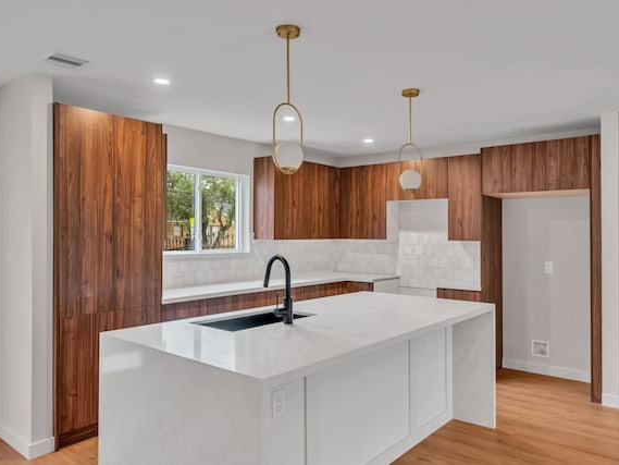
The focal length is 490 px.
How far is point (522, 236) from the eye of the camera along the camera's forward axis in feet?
17.1

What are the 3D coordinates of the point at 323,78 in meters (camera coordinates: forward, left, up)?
(3.16, -0.09, 0.99)

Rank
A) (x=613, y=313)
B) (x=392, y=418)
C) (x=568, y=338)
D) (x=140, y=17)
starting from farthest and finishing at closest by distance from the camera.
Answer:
(x=568, y=338) > (x=613, y=313) > (x=392, y=418) > (x=140, y=17)

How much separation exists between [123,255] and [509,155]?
3.57 m

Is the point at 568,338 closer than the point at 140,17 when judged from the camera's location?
No

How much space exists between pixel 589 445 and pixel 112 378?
308 centimetres

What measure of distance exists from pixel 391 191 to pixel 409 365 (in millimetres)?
2958

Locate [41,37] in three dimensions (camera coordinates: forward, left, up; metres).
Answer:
(2.53, 1.37, 0.99)

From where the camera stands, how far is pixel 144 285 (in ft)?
12.1

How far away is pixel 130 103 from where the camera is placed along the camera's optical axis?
3.78m

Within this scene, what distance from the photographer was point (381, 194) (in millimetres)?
5845

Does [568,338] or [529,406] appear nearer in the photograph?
[529,406]

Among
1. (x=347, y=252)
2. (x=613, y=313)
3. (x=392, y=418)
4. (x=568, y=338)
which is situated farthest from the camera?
(x=347, y=252)

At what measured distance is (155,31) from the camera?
7.92 feet

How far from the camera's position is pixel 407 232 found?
5.95 meters

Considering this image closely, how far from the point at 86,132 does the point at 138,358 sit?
1771 millimetres

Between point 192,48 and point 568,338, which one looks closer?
point 192,48

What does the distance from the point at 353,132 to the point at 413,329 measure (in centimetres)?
268

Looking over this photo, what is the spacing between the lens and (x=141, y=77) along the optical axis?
3150 mm

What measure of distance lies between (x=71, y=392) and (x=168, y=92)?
214 cm

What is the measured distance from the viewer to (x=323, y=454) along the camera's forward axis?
96.1 inches

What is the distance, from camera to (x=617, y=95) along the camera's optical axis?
11.5 feet

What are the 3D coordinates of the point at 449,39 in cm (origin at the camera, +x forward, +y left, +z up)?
(250, -72, 98)
